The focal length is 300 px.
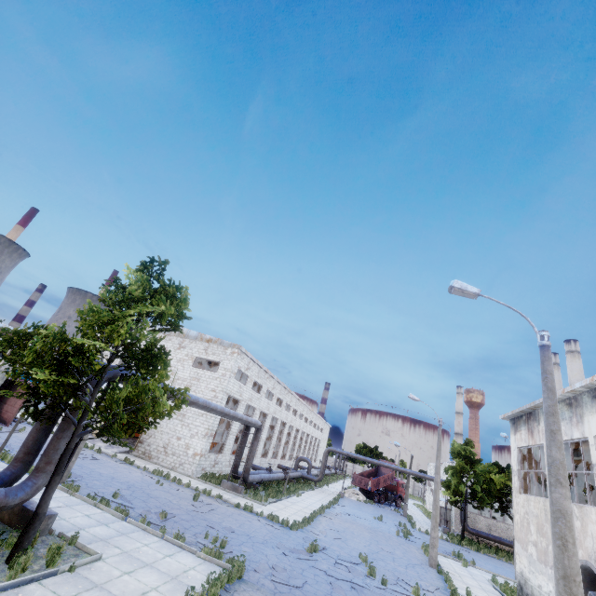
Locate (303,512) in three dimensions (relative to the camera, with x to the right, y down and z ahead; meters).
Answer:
(0.40, 16.76, 23.27)

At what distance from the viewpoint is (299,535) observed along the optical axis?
17.2 m

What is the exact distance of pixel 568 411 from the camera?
47.1 ft

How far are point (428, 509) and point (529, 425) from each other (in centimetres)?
4460

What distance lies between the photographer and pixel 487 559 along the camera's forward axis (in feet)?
87.1

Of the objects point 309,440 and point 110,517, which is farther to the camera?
point 309,440

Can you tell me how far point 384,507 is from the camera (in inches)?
1631

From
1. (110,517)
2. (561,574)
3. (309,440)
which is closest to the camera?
(561,574)

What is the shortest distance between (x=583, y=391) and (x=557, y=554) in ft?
34.5

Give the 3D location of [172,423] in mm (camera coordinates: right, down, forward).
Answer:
(-11256, 11256, 26781)

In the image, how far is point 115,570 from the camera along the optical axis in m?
8.62

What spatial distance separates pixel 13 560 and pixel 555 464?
13206 mm

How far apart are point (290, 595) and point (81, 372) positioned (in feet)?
33.2

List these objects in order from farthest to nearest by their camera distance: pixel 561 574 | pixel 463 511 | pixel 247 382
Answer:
pixel 463 511
pixel 247 382
pixel 561 574

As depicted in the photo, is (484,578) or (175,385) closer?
(484,578)

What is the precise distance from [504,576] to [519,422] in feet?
39.3

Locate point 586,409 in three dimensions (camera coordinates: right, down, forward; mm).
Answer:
(12672, 4893, 13102)

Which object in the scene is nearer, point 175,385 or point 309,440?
point 175,385

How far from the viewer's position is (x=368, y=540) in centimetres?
2062

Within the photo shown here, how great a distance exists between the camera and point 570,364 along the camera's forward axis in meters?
51.2

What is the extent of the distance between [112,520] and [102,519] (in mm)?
349

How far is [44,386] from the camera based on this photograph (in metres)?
8.08

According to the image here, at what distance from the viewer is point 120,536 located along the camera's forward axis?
10703mm
